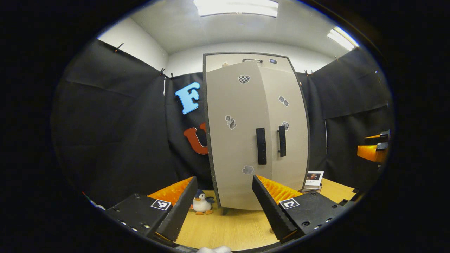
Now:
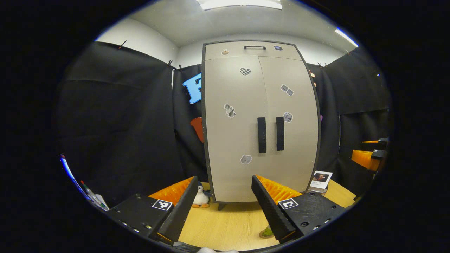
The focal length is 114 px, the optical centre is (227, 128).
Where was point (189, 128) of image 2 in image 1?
[182, 139]
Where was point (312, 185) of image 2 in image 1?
[306, 183]
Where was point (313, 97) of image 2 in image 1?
[303, 105]
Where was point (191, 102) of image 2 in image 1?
[184, 112]
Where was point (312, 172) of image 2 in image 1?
[305, 173]
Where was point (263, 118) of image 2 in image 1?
[262, 129]
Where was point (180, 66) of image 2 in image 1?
[171, 75]
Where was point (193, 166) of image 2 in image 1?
[188, 175]
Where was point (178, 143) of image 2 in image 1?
[172, 153]
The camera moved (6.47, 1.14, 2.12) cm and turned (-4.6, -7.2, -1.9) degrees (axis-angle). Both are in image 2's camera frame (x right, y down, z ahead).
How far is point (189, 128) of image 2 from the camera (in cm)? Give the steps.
Same point in image 1: (182, 139)
Lens distortion: small
Without the rotation = (182, 139) rotated by (4.6, 7.2, 1.9) degrees = (198, 128)
Shift in x = 198 − 189 = 9 px, too small to triangulate
Depth by eye ≈ 100.6 cm
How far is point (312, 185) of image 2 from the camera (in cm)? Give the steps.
Same point in image 1: (306, 183)
Lens distortion: too large to triangulate
Depth by eye ≈ 44.6 cm
